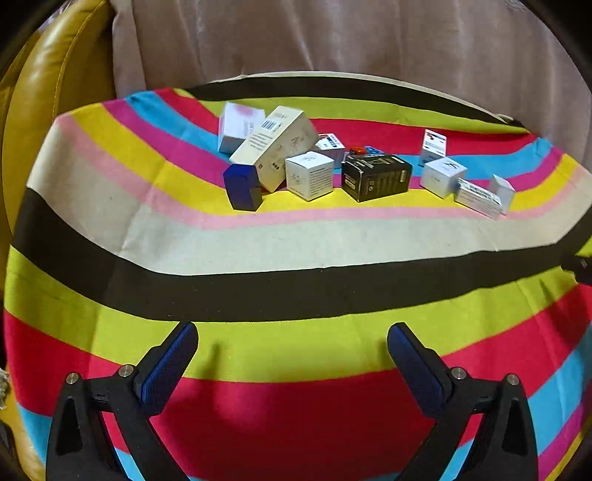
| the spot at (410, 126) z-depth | 33.5 cm. |
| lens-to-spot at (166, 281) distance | 17.4 cm. |
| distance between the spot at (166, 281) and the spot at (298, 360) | 12.8 cm. |
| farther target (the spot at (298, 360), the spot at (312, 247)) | The spot at (312, 247). |
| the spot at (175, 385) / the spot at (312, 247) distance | 15.1 cm. |
